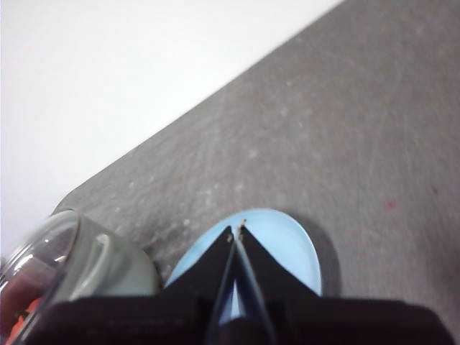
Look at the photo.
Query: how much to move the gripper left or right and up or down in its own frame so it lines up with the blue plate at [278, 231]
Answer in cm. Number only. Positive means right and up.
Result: (4.6, -11.2)
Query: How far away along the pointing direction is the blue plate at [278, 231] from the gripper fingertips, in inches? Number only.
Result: 7.2
